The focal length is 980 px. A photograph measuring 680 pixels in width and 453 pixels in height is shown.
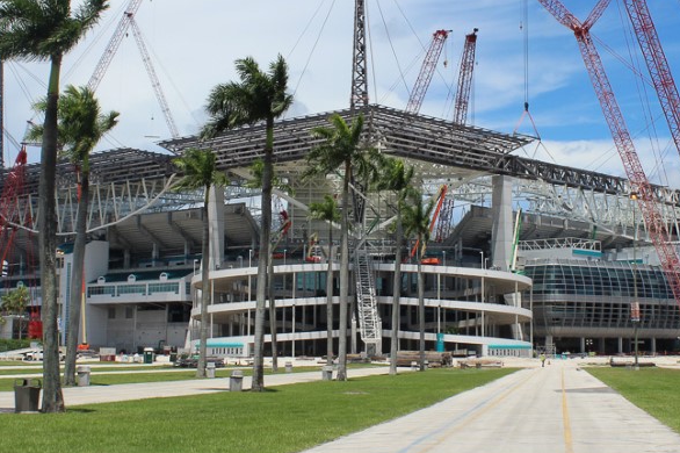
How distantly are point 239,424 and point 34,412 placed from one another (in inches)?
267

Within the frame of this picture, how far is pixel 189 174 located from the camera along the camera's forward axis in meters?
66.5

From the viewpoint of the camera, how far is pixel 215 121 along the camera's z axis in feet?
164

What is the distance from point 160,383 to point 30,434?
29485mm

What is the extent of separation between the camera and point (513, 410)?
107ft

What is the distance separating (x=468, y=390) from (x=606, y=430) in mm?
22281

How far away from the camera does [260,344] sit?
4571 centimetres

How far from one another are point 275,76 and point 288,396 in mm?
15916

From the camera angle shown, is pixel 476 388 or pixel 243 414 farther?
pixel 476 388

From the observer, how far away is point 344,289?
5617 cm

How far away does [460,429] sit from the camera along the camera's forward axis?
82.6 feet

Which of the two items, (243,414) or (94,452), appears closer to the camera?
(94,452)

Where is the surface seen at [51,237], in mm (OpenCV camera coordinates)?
(-9064, 336, 31125)

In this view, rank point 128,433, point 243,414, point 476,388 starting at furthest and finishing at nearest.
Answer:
point 476,388 → point 243,414 → point 128,433

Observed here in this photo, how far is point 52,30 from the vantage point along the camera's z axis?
30996 mm

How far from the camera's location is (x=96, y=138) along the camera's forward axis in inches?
1988

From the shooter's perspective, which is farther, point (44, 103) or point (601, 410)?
point (44, 103)

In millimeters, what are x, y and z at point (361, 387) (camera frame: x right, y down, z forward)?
(1070, 7935, 49064)

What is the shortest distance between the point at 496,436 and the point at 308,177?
155 feet

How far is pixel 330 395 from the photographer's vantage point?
40939mm

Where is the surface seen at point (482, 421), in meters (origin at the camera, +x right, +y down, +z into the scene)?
(4.03, 5.50, 28.10)

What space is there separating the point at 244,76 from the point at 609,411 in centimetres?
2398

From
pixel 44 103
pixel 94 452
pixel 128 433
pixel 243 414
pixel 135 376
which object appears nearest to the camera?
pixel 94 452
